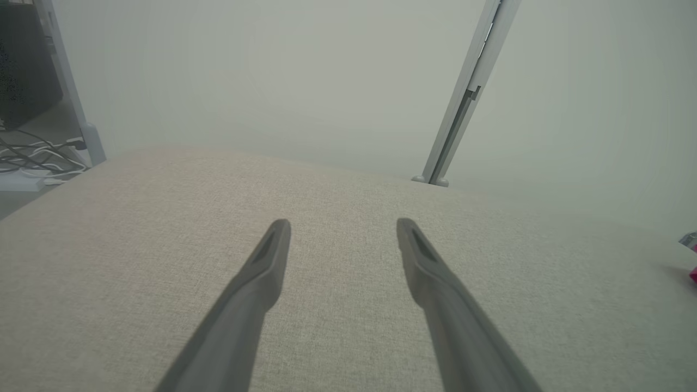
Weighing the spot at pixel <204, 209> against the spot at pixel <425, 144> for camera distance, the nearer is the spot at pixel <204, 209>.
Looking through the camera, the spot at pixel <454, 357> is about 0.059 m away.
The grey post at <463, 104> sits 0.687 m from the camera.
